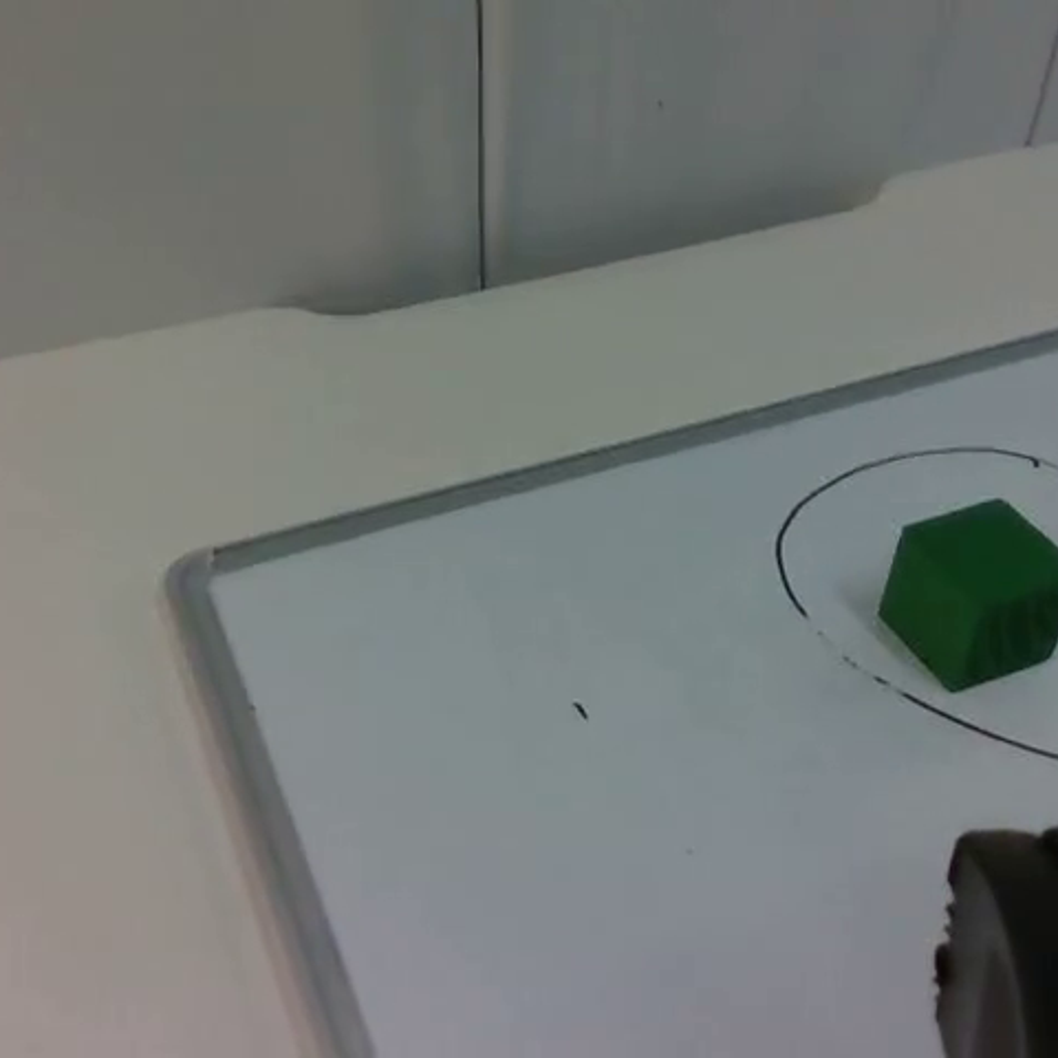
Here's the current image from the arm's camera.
Q1. Planning a pinch grasp on the green cube: how wide is it (centimeters)?
A1. 7.7 cm

Q2. what's the real distance the green cube at [977, 596] to the whiteboard at [605, 781]
In centimeters, please.
A2. 15.7 cm

Q3. Looking at this photo, what's the depth of the whiteboard (centimeters)?
A3. 50.9 cm

Q4. What's the camera depth reading for the green cube (centimeters)?
A4. 51.1 cm

